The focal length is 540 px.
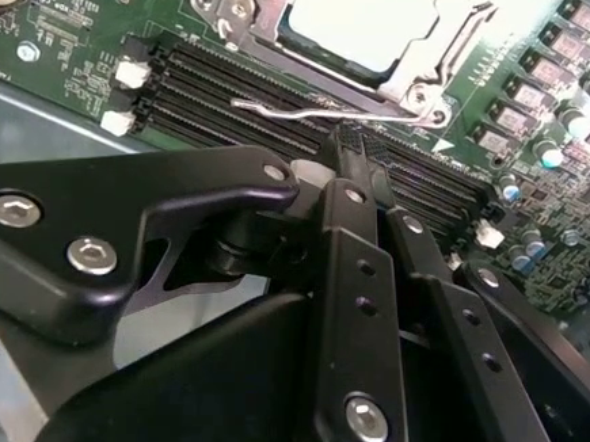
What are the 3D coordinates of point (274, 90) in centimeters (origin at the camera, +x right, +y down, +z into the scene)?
(-0.7, -4.8, 19.6)

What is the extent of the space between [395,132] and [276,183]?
108 millimetres

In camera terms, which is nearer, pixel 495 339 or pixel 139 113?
pixel 495 339

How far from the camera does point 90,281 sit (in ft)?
0.229

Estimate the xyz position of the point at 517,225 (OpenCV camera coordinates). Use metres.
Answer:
(0.094, 0.002, 0.226)

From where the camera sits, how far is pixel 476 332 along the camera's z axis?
8.9cm

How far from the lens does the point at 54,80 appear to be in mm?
202

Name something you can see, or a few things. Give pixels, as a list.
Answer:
- thin wire lever [324,114]

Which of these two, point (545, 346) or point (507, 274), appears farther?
point (507, 274)

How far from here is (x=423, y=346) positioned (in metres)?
0.091

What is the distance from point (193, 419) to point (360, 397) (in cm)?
2.0

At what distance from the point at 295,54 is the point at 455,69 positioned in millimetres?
56

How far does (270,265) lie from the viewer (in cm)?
11.1

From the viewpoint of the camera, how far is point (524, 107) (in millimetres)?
193

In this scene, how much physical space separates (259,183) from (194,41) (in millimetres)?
104

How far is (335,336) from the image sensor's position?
0.074 m

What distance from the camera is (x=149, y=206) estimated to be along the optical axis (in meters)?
0.087

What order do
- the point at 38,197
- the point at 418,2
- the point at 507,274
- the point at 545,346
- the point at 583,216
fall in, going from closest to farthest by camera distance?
the point at 38,197
the point at 545,346
the point at 418,2
the point at 583,216
the point at 507,274
